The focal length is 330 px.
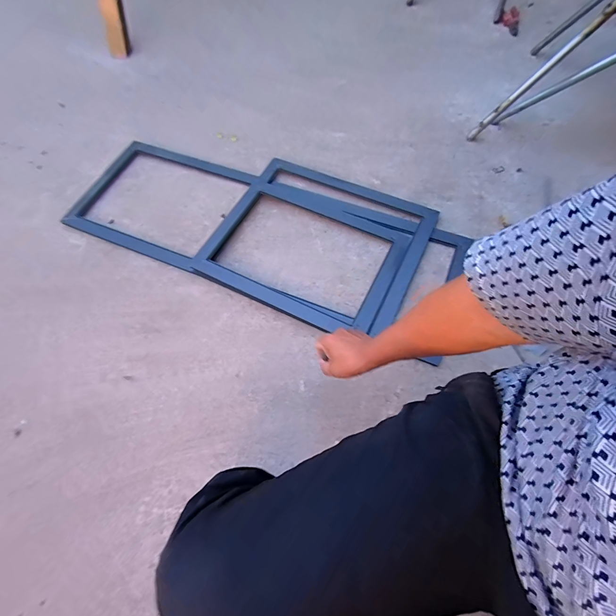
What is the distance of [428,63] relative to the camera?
1.250 m

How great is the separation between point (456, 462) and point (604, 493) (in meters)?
0.144

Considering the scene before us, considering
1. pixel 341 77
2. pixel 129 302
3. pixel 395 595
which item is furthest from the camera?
pixel 341 77

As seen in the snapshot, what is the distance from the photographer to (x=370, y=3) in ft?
4.571

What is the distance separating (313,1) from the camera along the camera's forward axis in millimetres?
1448

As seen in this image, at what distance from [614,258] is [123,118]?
141.2 cm

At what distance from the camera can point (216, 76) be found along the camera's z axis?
1.242 meters

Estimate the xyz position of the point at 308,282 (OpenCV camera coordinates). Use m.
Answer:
(0.002, -0.067, 0.887)

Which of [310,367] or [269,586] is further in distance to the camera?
[310,367]

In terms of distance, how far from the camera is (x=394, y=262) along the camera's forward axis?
0.901 meters

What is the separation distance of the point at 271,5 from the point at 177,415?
67.18 inches

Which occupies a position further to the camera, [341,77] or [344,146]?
[341,77]

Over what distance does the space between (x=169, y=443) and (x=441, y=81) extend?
145.7cm

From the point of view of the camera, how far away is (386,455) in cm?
35.1

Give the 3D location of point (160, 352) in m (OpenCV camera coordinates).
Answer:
(-0.357, 0.108, 0.807)

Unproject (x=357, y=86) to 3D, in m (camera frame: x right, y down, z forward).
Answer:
(0.177, -0.787, 1.185)

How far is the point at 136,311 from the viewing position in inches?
33.67

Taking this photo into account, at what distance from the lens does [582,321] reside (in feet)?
0.701

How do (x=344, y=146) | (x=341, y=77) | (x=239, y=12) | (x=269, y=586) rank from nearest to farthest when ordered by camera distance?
(x=269, y=586) < (x=344, y=146) < (x=341, y=77) < (x=239, y=12)

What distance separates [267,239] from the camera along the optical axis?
0.951 m

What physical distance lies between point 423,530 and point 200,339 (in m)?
0.644

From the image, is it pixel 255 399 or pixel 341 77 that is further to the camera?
pixel 341 77

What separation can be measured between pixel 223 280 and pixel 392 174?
61.5 cm
